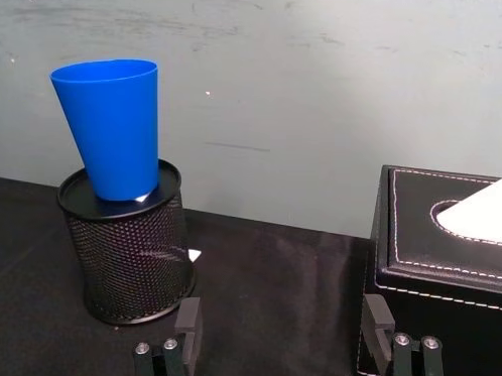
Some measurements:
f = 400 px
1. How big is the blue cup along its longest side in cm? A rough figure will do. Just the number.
9
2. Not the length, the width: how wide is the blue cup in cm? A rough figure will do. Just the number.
5
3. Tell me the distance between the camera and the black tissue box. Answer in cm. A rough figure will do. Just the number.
19
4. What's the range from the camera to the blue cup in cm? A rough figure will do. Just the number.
22
